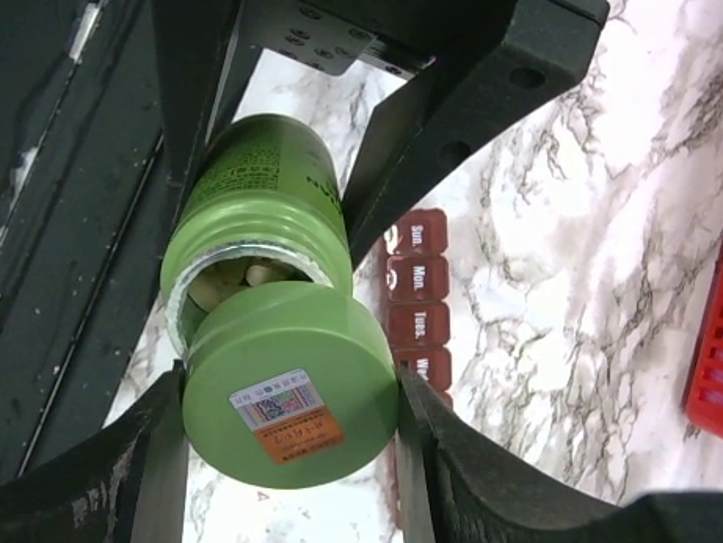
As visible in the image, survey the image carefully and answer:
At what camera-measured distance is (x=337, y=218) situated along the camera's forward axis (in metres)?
0.169

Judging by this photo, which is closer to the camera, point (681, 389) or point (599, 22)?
point (599, 22)

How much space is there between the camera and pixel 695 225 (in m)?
0.450

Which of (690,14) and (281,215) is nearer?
(281,215)

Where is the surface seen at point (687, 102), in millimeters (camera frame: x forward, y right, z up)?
(451, 228, 118)

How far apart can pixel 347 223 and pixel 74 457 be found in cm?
12.3

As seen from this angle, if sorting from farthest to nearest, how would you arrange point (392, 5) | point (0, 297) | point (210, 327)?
point (0, 297), point (392, 5), point (210, 327)

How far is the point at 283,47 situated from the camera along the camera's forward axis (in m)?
0.205

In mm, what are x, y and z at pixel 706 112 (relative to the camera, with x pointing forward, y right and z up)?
(454, 243, 112)

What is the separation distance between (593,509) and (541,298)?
1.207 ft

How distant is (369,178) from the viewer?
0.191 metres

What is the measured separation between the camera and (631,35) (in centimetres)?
44.3

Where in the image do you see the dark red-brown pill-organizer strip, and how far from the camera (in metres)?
[419, 300], 0.383 metres

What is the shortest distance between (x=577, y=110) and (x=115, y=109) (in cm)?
30.3

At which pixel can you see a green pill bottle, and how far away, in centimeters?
(253, 193), 15.0 centimeters

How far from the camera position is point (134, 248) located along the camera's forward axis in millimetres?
374

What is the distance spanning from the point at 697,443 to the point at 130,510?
46.1cm

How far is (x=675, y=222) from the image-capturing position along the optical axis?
44.7cm

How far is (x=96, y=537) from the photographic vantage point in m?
0.073
